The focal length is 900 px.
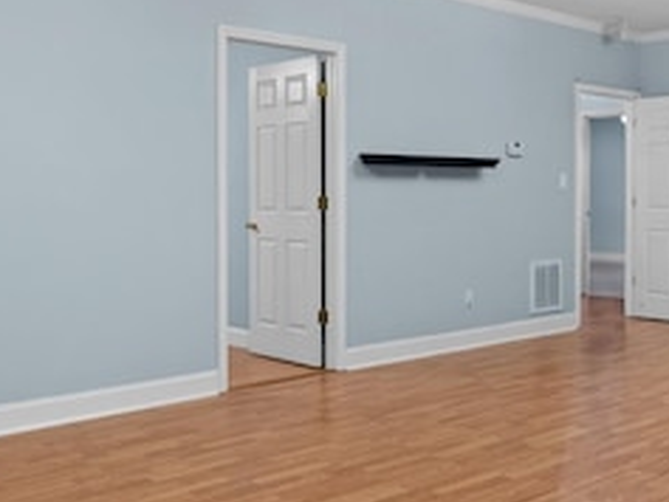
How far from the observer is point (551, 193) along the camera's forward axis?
25.5 ft

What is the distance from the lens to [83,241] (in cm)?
520

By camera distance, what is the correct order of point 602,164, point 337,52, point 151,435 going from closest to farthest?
1. point 151,435
2. point 337,52
3. point 602,164

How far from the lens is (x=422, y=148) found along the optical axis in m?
6.78

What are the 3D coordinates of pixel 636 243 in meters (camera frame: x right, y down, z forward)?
(3.01, -0.07, 8.60)

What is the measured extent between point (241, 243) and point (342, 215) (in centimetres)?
138

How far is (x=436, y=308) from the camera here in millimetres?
6947

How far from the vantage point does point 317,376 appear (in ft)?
20.5

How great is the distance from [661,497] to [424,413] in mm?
1757

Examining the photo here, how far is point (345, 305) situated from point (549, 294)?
229 centimetres

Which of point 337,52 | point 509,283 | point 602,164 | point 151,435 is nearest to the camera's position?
point 151,435

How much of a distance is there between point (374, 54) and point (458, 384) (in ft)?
7.95

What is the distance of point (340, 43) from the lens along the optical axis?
6.23 metres

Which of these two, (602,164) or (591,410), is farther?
(602,164)

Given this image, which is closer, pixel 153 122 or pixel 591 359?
pixel 153 122

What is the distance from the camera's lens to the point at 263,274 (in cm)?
706

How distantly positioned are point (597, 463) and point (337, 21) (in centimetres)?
356

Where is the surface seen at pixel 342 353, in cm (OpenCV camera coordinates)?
(9, 70, 638)

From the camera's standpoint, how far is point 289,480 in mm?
4050

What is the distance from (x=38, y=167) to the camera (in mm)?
5024

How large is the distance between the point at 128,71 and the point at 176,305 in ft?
4.60

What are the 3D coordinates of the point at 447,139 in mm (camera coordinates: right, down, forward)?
(904, -882, 6933)
